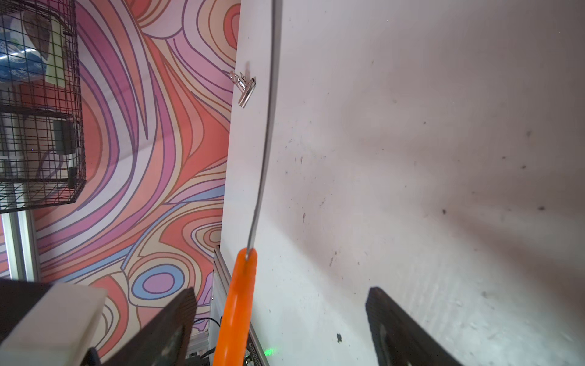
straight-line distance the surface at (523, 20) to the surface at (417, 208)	10.0 centimetres.
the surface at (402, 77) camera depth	14.6 centimetres.
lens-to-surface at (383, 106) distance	15.9 centimetres.
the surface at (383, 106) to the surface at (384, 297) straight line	13.0 centimetres.
